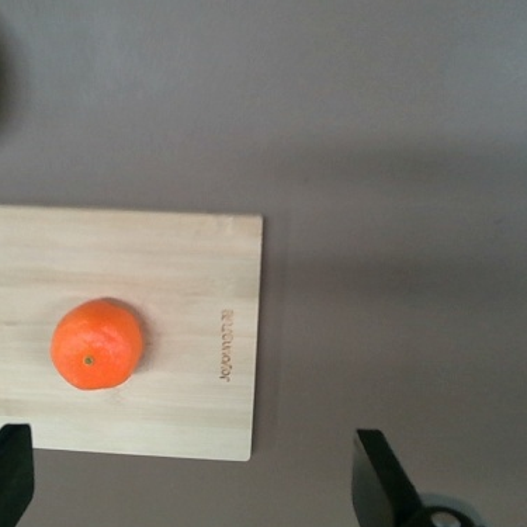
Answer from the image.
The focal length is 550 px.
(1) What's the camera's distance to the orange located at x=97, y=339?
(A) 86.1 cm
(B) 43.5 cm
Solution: B
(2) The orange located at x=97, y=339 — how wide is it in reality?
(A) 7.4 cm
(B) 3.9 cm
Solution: A
